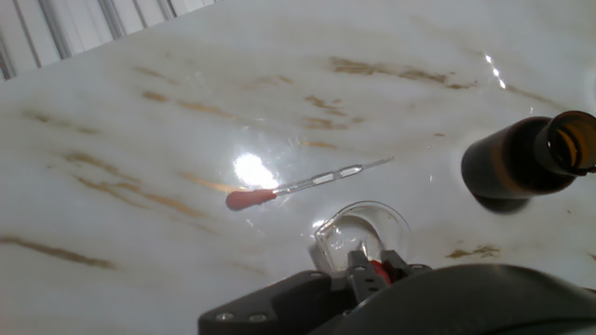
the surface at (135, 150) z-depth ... 0.336 m
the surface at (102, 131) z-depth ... 0.336 m
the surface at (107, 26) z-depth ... 0.352 m
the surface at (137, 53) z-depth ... 0.350 m
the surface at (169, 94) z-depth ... 0.346 m
